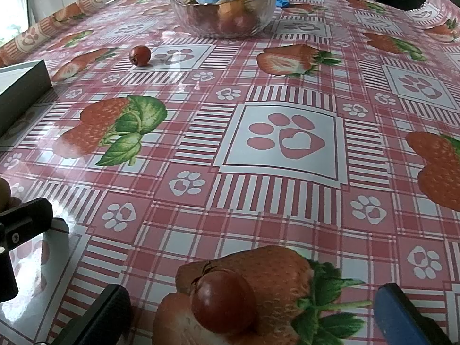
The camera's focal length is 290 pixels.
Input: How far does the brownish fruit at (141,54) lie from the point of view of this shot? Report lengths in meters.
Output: It's roughly 0.243m from the lens.
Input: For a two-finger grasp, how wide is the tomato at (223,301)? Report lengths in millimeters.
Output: Approximately 23mm.
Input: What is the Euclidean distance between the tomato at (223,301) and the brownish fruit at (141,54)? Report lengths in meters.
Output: Straight line: 0.254m.
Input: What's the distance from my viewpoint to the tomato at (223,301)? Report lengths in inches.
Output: Maybe 3.7in.
